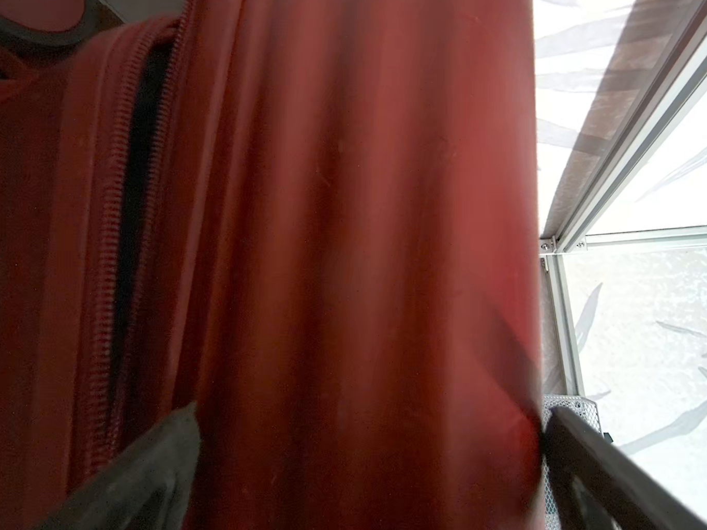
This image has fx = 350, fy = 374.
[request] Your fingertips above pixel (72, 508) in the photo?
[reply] Yes.
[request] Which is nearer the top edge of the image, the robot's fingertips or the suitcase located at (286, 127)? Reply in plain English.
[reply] The suitcase located at (286, 127) is closer to the top edge than the robot's fingertips.
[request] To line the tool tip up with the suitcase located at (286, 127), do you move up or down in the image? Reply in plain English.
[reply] Up, in the camera frame.
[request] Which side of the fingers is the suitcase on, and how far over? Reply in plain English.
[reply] My estimate is 0.9 inches to the left.
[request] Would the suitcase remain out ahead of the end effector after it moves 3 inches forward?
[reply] no
